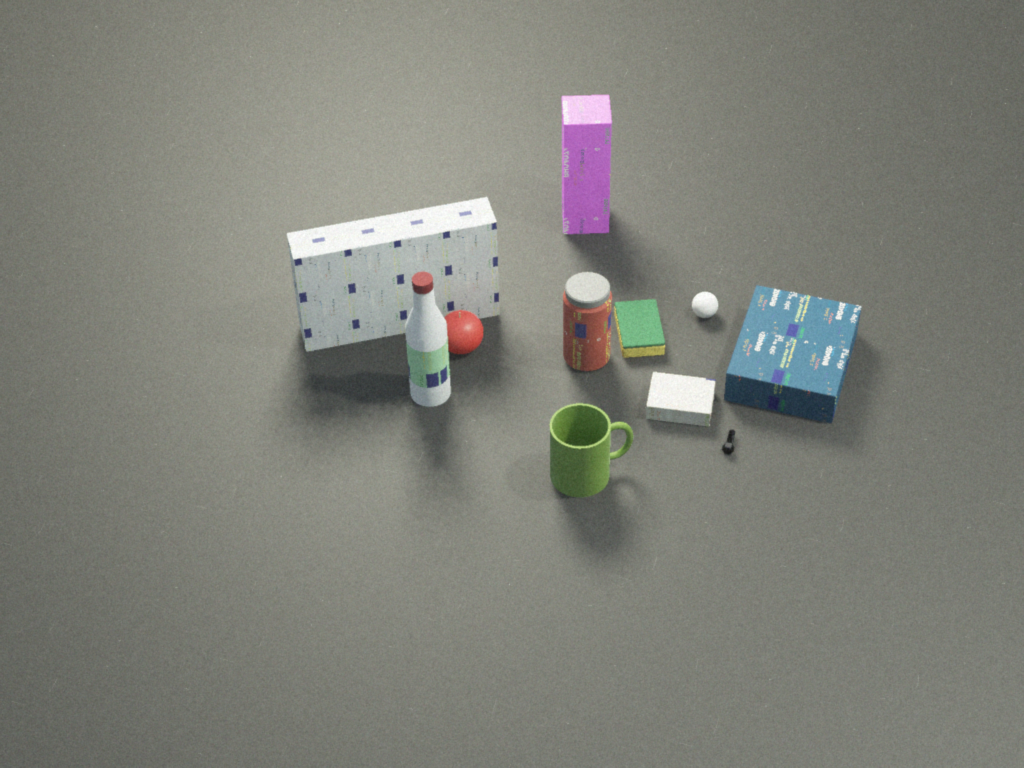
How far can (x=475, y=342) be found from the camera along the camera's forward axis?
109.69 inches

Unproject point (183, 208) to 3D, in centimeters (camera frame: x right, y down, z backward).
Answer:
(-54.9, -29.3, -307.0)

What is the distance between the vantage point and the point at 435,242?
2.736m

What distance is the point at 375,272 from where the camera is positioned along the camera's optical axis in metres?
2.748

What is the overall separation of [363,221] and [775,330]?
2.094ft

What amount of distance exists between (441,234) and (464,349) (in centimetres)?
18.2

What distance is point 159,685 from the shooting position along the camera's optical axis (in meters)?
2.400

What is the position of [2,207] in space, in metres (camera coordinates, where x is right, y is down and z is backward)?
(-0.854, -0.296, -3.081)

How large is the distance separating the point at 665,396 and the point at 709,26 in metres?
0.985

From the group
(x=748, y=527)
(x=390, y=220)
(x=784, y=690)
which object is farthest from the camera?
(x=390, y=220)

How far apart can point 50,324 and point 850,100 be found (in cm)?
142.8

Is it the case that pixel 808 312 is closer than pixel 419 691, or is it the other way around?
pixel 419 691

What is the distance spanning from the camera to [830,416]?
2.691 m

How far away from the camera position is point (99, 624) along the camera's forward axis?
247.1cm

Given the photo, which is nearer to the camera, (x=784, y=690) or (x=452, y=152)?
(x=784, y=690)

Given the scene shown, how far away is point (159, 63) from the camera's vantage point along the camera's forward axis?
335.7 centimetres

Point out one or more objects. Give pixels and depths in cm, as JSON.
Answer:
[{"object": "sponge", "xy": [639, 328], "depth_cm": 281.2}]

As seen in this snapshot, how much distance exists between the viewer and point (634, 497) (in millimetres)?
2609
